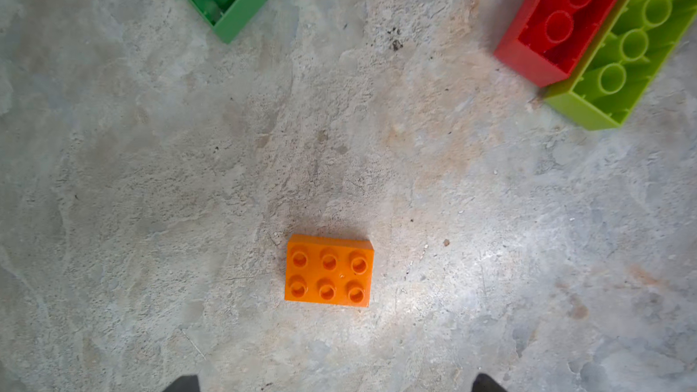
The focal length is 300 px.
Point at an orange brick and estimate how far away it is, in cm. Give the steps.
Position in the image: (330, 266)
Edges: (287, 267), (371, 274)
Span in pixels = √((371 − 287)² + (274 − 267)²) = 84 px
True span ≈ 4.6 cm
Distance from the camera = focal length × true span / span in pixels = 300 × 4.6 / 84 = 16.4 cm
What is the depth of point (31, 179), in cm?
17.3
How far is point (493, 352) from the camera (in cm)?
18.5
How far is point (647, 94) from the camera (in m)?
0.163
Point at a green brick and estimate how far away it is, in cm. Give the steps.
Position in the image: (661, 1)
Edges: (602, 27), (660, 68)
Span in pixels = √((660 − 602)² + (68 − 27)²) = 71 px
True span ≈ 3.5 cm
Distance from the camera = focal length × true span / span in pixels = 300 × 3.5 / 71 = 14.8 cm
